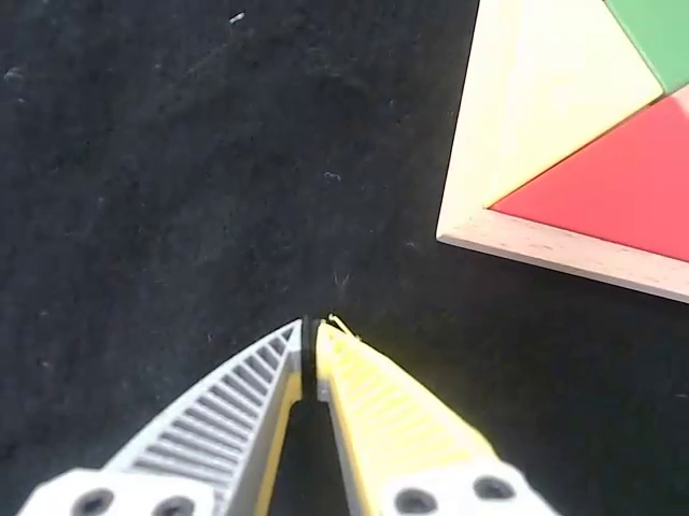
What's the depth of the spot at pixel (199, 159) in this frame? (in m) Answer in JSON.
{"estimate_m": 0.140}
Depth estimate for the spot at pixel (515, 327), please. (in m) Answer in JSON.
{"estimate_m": 0.144}
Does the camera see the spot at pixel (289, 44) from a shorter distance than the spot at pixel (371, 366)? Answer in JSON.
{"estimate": false}
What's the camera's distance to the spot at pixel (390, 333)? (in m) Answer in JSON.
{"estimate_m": 0.139}
